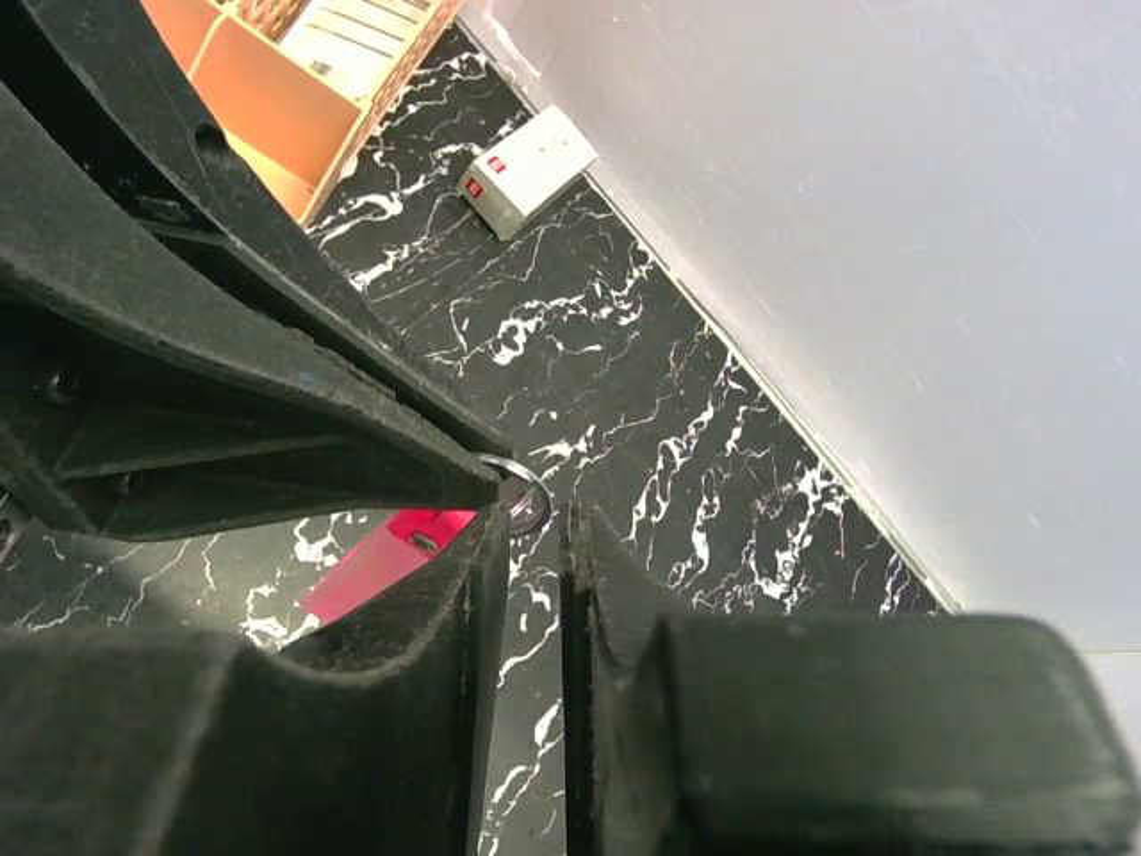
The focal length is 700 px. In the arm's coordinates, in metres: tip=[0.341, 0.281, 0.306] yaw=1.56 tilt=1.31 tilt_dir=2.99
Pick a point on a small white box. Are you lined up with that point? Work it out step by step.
Small white box: at (532, 164)
Spot straight below the gripper: (287, 641)
Gap right in the picture ≈ 0.118 m
Gap up in the picture ≈ 0.348 m
Picture right, in the arm's axes = (cos(yaw), sin(yaw)) = (cos(1.56), sin(1.56)) = (0.011, 1.000)
Picture up, in the arm's axes = (-sin(yaw), cos(yaw)) = (-1.000, 0.011)
Move = gap right · picture right + gap up · picture up = 0.118 · (0.011, 1.000) + 0.348 · (-1.000, 0.011) = (-0.347, 0.122) m
Goal = tip + move = (0.341, 0.281) + (-0.347, 0.122) = (-0.006, 0.403) m
Distance to move = √((-0.347)² + 0.122²) = 0.368 m
Lined up (within 0.02 m)? 0.368 ≥ 0.02, so no
